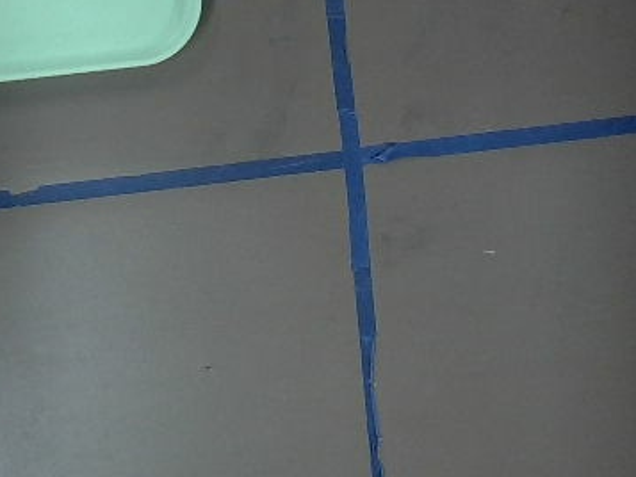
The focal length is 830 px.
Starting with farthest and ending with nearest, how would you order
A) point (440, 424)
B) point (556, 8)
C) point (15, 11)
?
point (440, 424) > point (556, 8) > point (15, 11)

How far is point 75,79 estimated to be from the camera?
438 mm

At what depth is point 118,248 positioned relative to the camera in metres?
0.457

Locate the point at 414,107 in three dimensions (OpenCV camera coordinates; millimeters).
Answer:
(53, -72, 461)

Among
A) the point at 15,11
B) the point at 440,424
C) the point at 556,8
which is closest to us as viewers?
the point at 15,11

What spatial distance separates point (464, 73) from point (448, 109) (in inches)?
0.82

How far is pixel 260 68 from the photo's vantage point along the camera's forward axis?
44.8 cm

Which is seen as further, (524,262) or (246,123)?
(524,262)

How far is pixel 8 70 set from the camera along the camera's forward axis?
43.2 cm

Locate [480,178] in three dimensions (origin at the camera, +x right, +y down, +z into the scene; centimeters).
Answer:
(9.0, -3.3, 47.2)

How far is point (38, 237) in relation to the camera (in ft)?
1.479

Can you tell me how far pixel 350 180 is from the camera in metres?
0.464

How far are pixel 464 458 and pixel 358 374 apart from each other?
0.082 metres

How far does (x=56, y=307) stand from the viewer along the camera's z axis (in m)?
0.459

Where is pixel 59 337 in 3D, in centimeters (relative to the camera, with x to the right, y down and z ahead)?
(-14.7, 5.7, 46.2)

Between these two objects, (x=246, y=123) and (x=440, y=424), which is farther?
(x=440, y=424)

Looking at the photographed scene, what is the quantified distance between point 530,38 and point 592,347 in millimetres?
181

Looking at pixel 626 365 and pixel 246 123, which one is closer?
pixel 246 123

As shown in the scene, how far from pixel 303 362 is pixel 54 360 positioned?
0.470 ft

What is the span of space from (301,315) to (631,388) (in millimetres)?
199

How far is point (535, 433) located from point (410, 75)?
222 millimetres

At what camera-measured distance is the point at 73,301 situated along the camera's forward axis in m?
0.459

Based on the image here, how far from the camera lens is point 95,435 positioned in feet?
1.555
